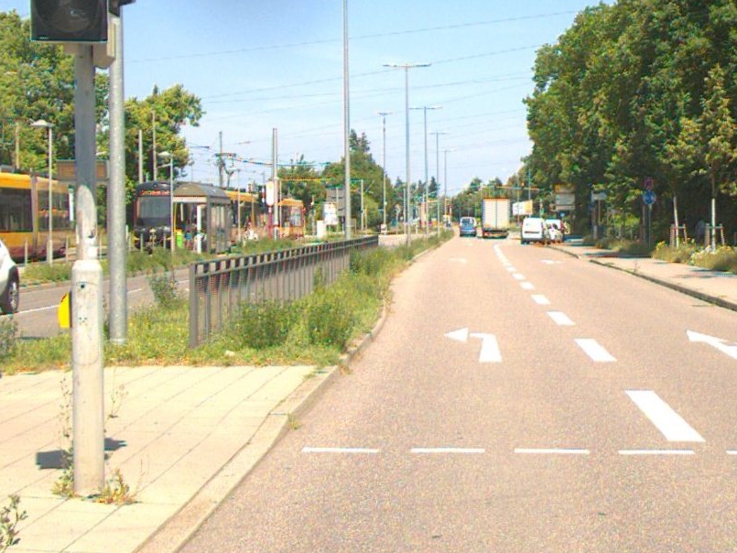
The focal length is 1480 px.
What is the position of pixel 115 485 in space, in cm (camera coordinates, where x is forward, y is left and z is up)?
(806, 133, -105)

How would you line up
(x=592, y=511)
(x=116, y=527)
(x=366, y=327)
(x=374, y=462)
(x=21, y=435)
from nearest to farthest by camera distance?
1. (x=116, y=527)
2. (x=592, y=511)
3. (x=374, y=462)
4. (x=21, y=435)
5. (x=366, y=327)

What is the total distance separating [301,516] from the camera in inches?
303

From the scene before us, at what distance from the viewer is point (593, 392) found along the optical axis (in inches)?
516

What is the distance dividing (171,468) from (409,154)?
62619 millimetres

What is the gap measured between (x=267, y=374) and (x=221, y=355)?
4.43 ft

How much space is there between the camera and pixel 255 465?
30.1 feet

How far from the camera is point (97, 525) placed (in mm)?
7196

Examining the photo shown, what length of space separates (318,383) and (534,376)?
2579mm

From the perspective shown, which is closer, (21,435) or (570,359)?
(21,435)

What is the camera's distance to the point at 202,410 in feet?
36.7

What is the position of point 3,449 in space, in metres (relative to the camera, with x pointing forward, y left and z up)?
(9.43, 2.24, -1.01)

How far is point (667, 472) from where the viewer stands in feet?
29.3

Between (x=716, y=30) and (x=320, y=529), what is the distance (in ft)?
179

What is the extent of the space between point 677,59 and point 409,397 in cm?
4794

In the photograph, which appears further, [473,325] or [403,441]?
[473,325]

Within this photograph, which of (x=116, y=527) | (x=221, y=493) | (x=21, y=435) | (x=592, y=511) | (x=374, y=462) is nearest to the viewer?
(x=116, y=527)

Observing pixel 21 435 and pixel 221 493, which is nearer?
pixel 221 493

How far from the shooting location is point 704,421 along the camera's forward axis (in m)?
11.1

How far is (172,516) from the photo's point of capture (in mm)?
7478

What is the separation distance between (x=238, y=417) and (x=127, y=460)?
1.77 meters

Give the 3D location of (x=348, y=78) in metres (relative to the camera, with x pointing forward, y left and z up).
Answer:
(41.84, 0.56, 5.33)

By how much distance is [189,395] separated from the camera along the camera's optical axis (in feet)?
39.7
